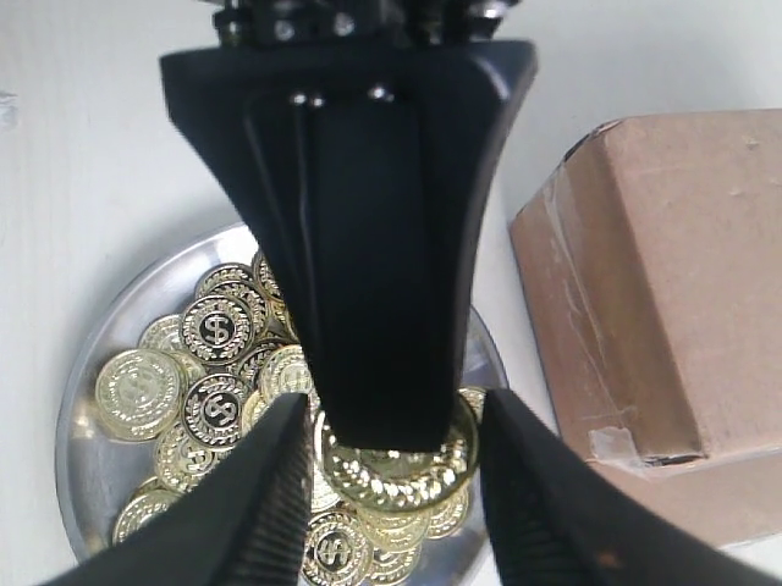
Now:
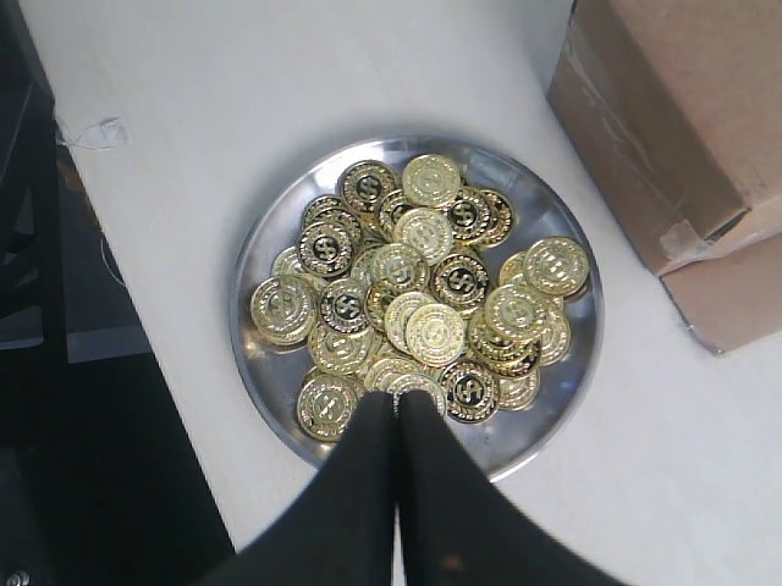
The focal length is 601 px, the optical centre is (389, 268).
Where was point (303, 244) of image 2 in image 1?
[191, 317]
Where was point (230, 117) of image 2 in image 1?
[151, 138]
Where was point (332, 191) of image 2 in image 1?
[247, 261]
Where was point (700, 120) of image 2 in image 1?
[677, 336]
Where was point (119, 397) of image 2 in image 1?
out of view
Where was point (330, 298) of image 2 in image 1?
[202, 394]
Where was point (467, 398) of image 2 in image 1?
[329, 559]
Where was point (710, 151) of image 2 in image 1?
[679, 376]
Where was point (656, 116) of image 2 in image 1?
[628, 310]
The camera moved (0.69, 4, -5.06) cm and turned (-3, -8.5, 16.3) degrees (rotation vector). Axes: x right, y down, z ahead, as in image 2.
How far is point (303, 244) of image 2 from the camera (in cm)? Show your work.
Match in image 1: (191, 317)
Lens distortion: small
Corrected for the turn = (191, 317) rotated by (3, 8.5, -16.3) degrees = (302, 324)
Parallax in y = 324 − 244 = 80 px
Pixels from centre = 324 − 268 = 56 px
Depth = (focal length × move down − pixels from centre × move ahead) ÷ parallax = (601 × 4 − 56 × (-5.06)) ÷ 80 = (2404 − (-283.36)) ÷ 80 = 2687.36 ÷ 80 = 33.6 cm
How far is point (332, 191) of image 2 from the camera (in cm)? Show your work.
Match in image 1: (247, 261)
Lens distortion: small
Corrected for the turn = (247, 261) rotated by (3, 8.5, -16.3) degrees = (337, 257)
Parallax in y = 257 − 191 = 66 px
Pixels from centre = 257 − 268 = -11 px
Depth = (focal length × move down − pixels from centre × move ahead) ÷ parallax = (601 × 4 − (-11) × (-5.06)) ÷ 66 = (2404 − 55.66) ÷ 66 = 2348.34 ÷ 66 = 35.6 cm
